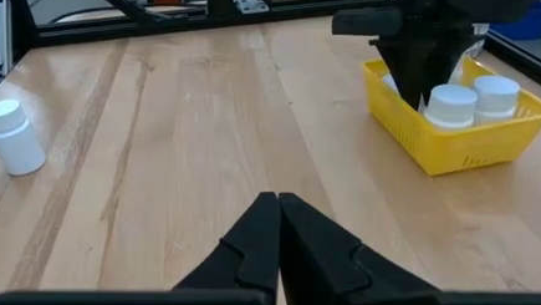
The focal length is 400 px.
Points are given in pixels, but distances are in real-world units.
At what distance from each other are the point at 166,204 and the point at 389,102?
0.780 ft

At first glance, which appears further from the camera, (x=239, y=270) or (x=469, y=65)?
(x=469, y=65)

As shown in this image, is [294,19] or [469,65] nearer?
[469,65]

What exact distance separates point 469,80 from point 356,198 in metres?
0.168

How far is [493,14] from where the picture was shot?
0.315 meters

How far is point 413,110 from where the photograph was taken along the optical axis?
37.5 cm

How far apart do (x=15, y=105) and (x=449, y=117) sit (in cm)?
40.2

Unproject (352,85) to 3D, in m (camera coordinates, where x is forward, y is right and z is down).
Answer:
(0.523, 0.103, -0.086)

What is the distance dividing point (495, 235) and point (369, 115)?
7.39 inches

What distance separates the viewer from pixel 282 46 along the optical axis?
63.7 cm

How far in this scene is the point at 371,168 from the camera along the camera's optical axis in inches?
15.30

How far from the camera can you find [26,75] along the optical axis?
594 millimetres

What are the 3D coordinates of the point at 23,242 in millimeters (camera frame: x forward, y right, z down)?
(321, -208, 75)

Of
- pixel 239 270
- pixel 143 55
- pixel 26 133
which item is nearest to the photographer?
pixel 239 270

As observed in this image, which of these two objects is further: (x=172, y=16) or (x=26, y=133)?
(x=172, y=16)

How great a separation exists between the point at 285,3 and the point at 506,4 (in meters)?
0.504

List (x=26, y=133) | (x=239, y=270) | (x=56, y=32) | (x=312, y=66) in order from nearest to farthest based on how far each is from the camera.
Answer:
(x=239, y=270) → (x=26, y=133) → (x=312, y=66) → (x=56, y=32)

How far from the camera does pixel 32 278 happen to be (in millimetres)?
291

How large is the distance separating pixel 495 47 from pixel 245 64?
346mm

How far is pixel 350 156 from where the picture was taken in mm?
404

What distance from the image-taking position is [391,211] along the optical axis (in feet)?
1.126

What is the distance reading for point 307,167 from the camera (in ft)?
1.283

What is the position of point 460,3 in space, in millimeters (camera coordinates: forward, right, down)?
(326, 149, -118)
